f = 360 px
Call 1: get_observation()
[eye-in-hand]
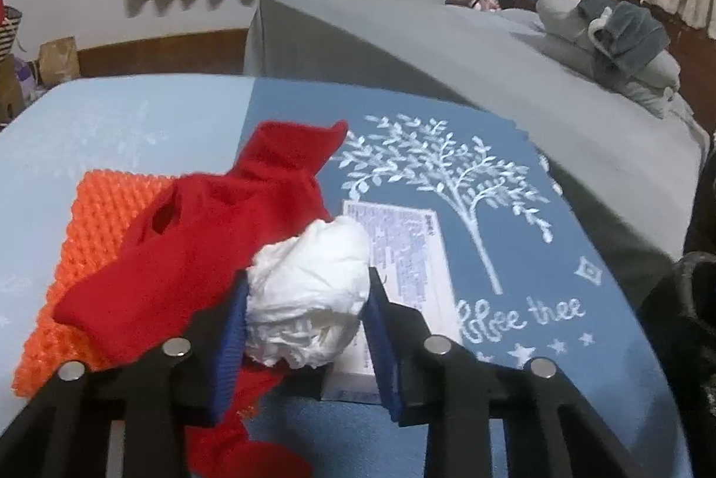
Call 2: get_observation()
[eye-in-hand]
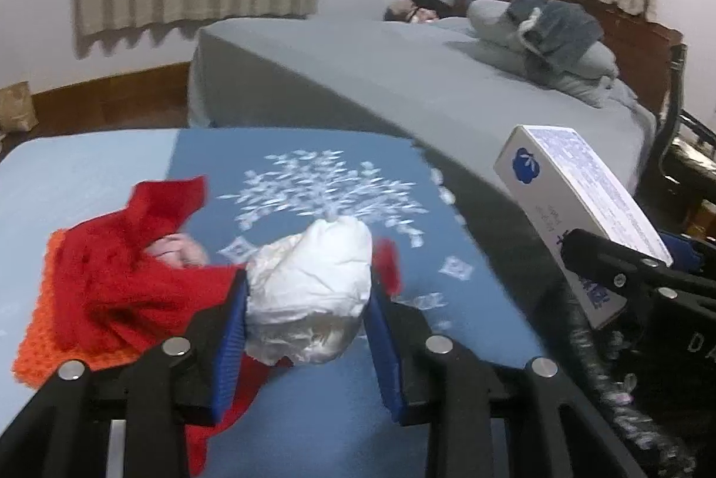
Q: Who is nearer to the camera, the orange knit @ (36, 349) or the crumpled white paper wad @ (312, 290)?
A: The crumpled white paper wad is the nearer one.
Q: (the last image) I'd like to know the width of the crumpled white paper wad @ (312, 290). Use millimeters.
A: Approximately 36 millimeters.
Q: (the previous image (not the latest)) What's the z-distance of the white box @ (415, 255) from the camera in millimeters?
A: It's about 170 millimeters away.
